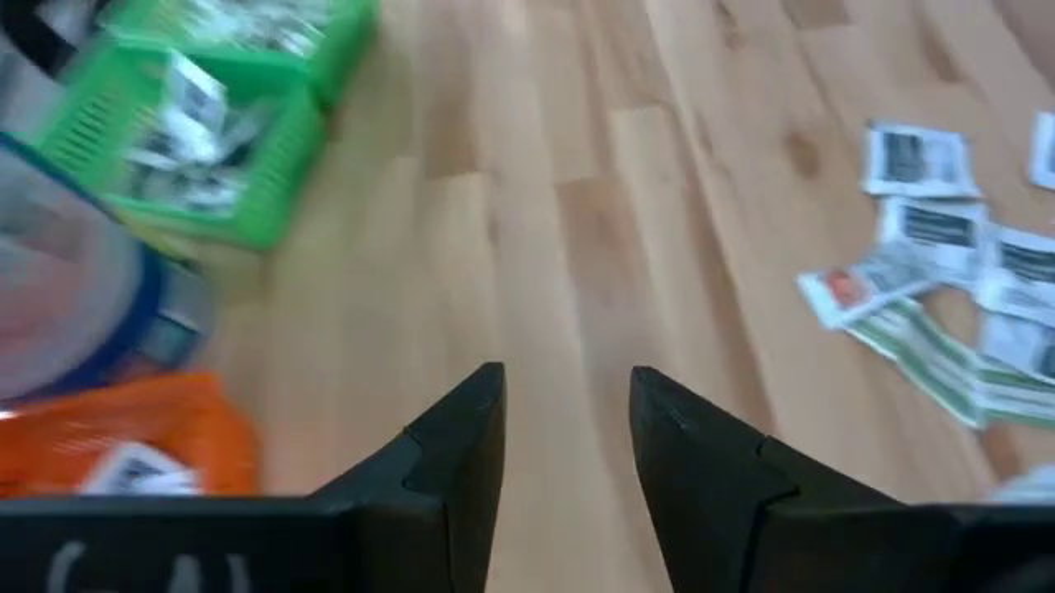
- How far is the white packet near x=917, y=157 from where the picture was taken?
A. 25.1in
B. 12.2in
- B.
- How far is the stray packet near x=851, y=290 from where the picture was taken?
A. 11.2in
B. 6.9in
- A.
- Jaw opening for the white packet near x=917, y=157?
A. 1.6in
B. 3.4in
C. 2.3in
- C.
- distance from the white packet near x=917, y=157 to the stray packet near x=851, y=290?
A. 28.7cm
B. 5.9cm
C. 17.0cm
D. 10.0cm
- D.
